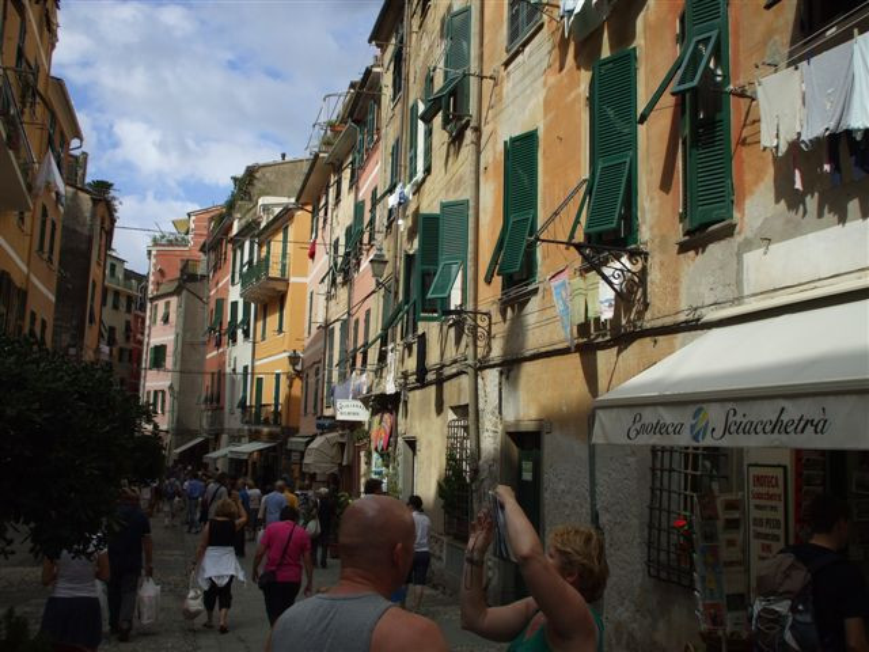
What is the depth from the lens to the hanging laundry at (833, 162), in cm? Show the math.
Edge pixels: (832, 134), (833, 183)
Physical size across the view ≈ 35.5 cm
Size in pixels = √((833 − 832)² + (183 − 134)²) = 49 px
Focal length ≈ 970 px
Depth = focal length × physical size / size in pixels = 970 × 35.5 / 49 = 702.8 cm
